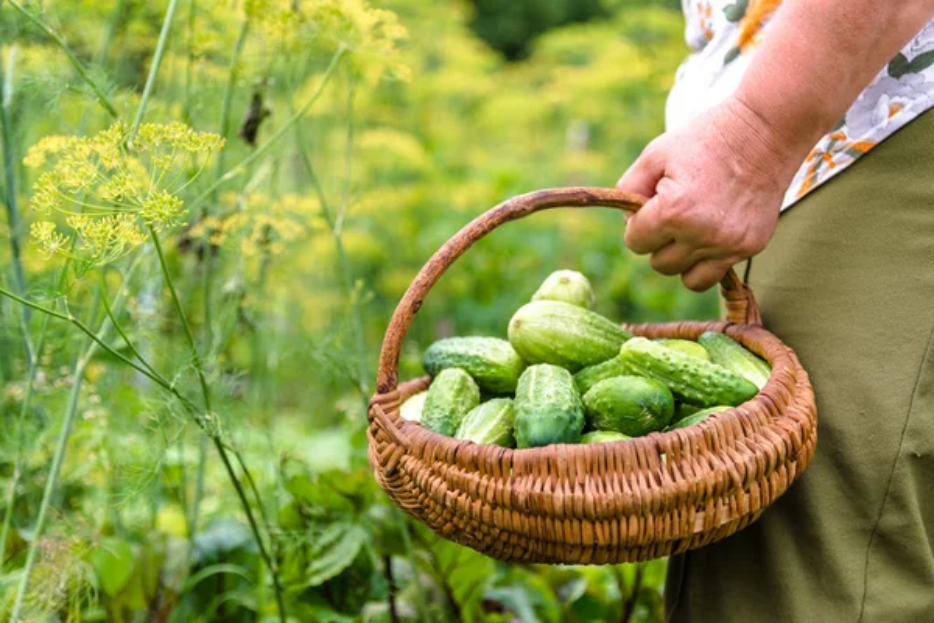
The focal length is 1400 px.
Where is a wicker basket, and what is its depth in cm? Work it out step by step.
Location: (595, 475)
Edges: (371, 444), (813, 447)
Span in the image = √((813 - 371)² + (447 - 444)²) = 442 px
True span ≈ 29.2 cm
Depth = focal length × true span / span in the image = 1400 × 29.2 / 442 = 92.5 cm
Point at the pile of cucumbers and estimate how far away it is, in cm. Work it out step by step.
Location: (578, 377)
Edges: (400, 408), (771, 371)
Span in the image = √((771 - 400)² + (408 - 371)²) = 373 px
True span ≈ 27.8 cm
Depth = focal length × true span / span in the image = 1400 × 27.8 / 373 = 104.3 cm
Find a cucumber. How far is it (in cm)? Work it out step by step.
Location: (687, 374)
Edges: (621, 349), (751, 397)
Span in the image = √((751 - 621)² + (397 - 349)²) = 139 px
True span ≈ 10.0 cm
Depth = focal length × true span / span in the image = 1400 × 10.0 / 139 = 100.7 cm
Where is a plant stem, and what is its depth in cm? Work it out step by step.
Location: (215, 439)
Edges: (150, 228), (284, 620)
Span in the image = √((284 - 150)² + (620 - 228)²) = 414 px
True span ≈ 33.0 cm
Depth = focal length × true span / span in the image = 1400 × 33.0 / 414 = 111.6 cm
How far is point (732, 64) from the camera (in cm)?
110.0
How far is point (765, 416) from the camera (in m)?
0.937
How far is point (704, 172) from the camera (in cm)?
98.7
